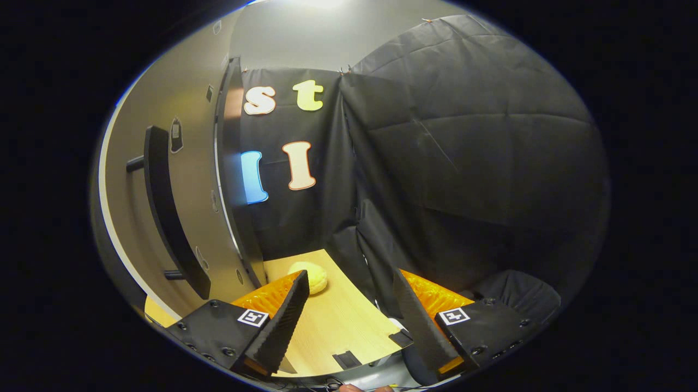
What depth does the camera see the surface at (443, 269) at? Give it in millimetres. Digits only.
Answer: 625
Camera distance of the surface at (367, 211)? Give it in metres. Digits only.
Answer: 1.006
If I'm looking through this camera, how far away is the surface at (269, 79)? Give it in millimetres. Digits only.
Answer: 684
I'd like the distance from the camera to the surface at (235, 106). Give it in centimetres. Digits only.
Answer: 37.7
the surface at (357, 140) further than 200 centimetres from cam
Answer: No
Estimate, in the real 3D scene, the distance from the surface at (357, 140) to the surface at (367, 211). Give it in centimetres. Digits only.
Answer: 46.6
